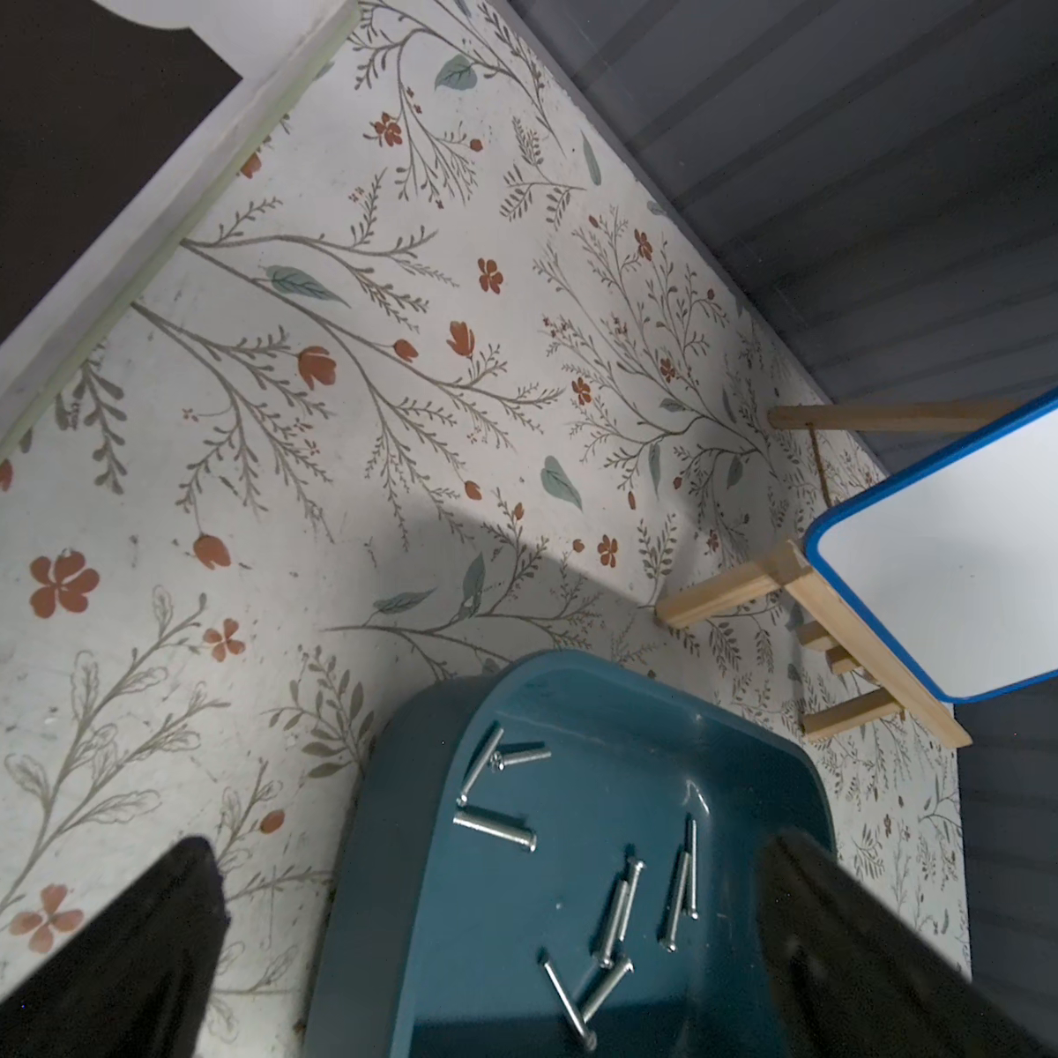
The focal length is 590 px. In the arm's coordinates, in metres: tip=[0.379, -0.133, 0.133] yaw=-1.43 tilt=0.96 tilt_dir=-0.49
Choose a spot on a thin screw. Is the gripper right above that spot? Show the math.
Thin screw: pixel (576, 1023)
Where the gripper would land: (243, 783)
Error right in the picture: about 0.139 m
Error up in the picture: about -0.096 m
Picture right, in the arm's axes = (cos(yaw), sin(yaw)) = (cos(-1.43), sin(-1.43)) = (0.140, -0.990)
Picture up, in the arm's axes = (-sin(yaw), cos(yaw)) = (0.990, 0.140)
Move = error right * picture right + error up * picture up = 0.139 * (0.140, -0.990) + (-0.096) * (0.990, 0.140) = (-0.076, -0.151) m
New position = tip + move = (0.379, -0.133) + (-0.076, -0.151) = (0.303, -0.284) m
Distance to move = sqrt((-0.076)^2 + (-0.151)^2) = 0.169 m
Lined up (within 0.02 m)? 0.169 >= 0.02, so no
